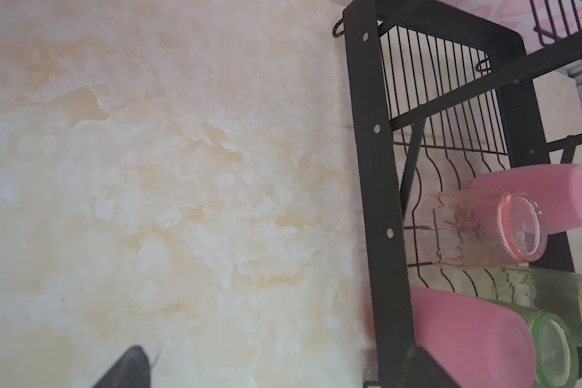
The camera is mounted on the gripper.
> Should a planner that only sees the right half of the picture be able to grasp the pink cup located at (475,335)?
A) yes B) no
A
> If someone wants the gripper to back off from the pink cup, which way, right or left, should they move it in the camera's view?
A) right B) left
B
